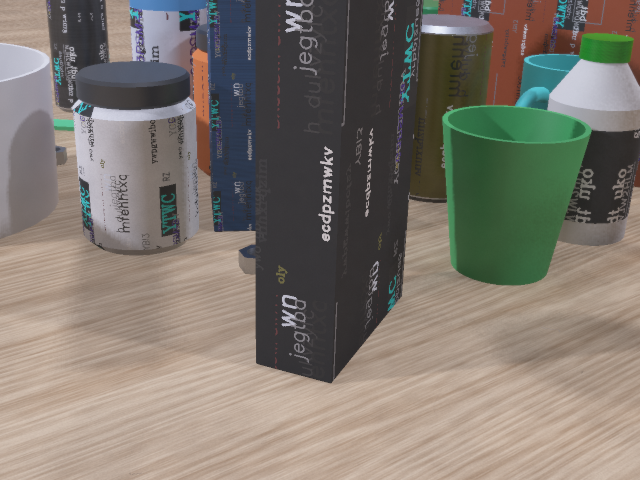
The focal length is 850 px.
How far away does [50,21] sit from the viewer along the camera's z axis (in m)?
0.769

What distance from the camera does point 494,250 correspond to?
1.531ft

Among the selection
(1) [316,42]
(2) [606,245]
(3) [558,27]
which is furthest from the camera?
(3) [558,27]

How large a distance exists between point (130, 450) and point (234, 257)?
0.616 ft

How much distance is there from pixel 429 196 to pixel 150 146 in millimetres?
211

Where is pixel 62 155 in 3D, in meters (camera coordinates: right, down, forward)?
(-0.198, -0.065, 0.651)

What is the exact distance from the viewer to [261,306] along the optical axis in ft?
1.238

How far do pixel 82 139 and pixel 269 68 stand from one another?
18.3cm

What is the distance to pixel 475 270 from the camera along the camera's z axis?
1.571 feet

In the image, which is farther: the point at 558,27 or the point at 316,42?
the point at 558,27

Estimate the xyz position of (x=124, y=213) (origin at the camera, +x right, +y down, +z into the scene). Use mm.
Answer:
(-112, -15, 483)

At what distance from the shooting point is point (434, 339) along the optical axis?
1.369 feet

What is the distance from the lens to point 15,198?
51.8 cm

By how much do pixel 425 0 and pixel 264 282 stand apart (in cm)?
57.8

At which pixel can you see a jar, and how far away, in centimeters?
[136, 156], 47.1 centimeters

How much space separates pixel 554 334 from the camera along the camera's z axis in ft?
1.396

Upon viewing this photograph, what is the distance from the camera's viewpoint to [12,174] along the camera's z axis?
0.512m

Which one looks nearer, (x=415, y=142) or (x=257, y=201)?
(x=257, y=201)
